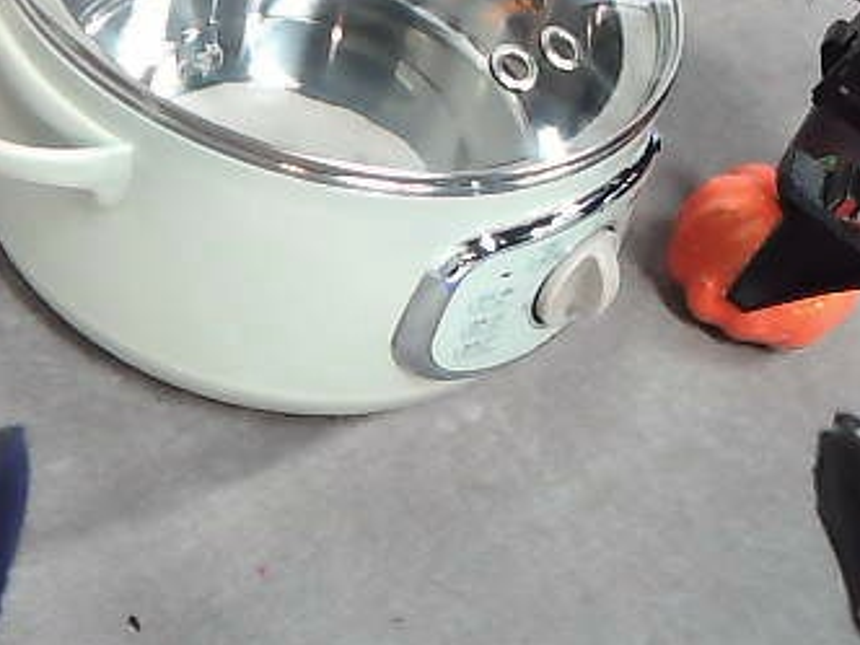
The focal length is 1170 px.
[request] how far ahead along the gripper direction is the orange pumpkin
A) 59.0 cm B) 34.4 cm
[reply] B
[request] Along the direction of approach, how far does the lid lie ahead of the tips?
A) 38.5 cm B) 21.3 cm
[reply] A
[request] The lid sideways from the fingers: how far?
A) 4.9 cm to the right B) 4.9 cm to the left
[reply] B
